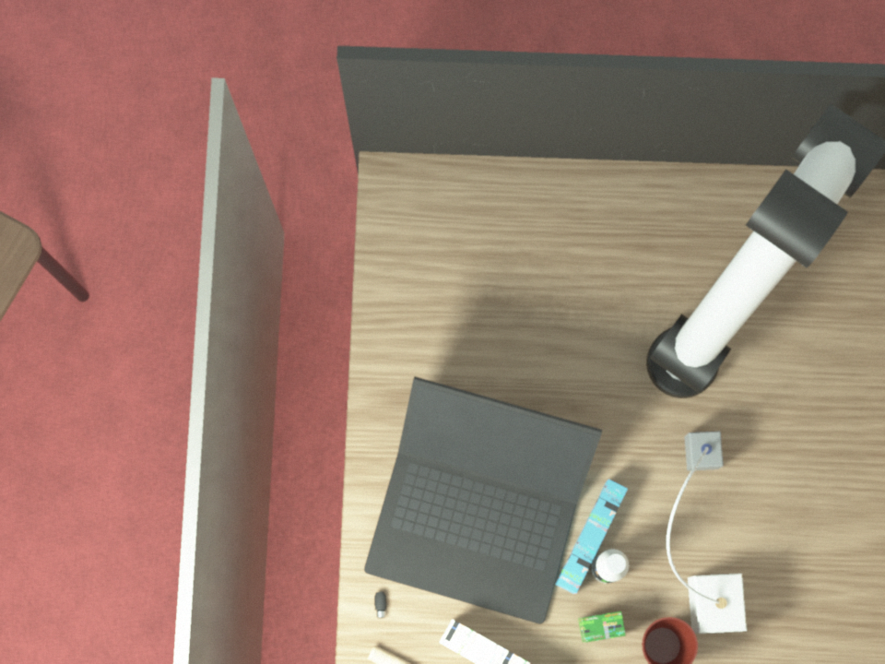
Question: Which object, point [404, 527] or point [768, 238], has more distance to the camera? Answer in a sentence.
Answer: In this photo, of point [404, 527] and point [768, 238], the more distant one is point [404, 527].

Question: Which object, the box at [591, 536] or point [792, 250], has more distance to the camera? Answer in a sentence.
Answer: In this photo, of the box at [591, 536] and point [792, 250], the more distant one is the box at [591, 536].

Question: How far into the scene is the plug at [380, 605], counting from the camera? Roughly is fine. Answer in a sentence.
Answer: The range from the camera to the plug at [380, 605] is 2.7m.

